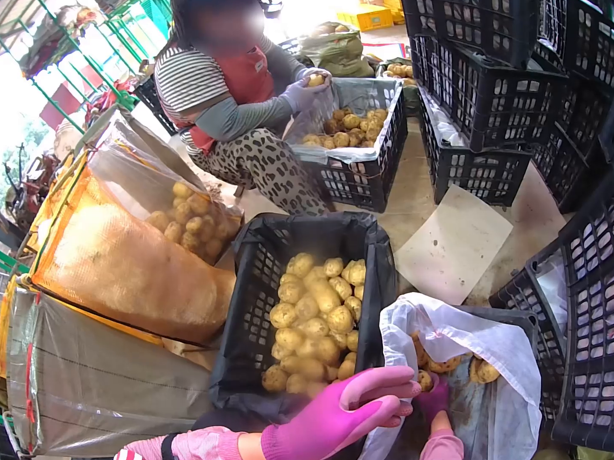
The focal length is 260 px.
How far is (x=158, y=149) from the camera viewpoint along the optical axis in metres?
0.830

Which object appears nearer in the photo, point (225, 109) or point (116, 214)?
point (116, 214)

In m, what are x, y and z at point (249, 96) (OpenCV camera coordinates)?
(-0.178, -0.435, 0.751)

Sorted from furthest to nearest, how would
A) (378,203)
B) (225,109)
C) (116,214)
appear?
(378,203), (225,109), (116,214)

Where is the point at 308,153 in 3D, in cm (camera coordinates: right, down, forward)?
(0.4, -24.1, 79.8)

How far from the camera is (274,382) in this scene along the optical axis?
66.7cm

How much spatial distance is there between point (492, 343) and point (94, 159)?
94.5 centimetres

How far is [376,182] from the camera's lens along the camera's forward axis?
808 mm

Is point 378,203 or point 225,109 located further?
point 378,203

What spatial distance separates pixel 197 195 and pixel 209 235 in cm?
15.6

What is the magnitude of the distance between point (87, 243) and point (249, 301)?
16.90 inches

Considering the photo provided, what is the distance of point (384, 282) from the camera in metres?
0.585

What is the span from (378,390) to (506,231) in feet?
2.646

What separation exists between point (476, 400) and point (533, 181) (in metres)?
0.878

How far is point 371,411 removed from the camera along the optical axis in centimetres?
18.7

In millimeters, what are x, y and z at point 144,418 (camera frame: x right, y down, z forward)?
(-344, 387, 362)

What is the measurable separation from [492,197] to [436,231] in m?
0.267

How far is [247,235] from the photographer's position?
2.263 ft

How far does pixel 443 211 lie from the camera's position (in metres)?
0.828

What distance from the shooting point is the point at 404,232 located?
85.6 cm

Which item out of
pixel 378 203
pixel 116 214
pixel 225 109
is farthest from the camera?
pixel 378 203

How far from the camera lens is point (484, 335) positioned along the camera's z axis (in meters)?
0.382
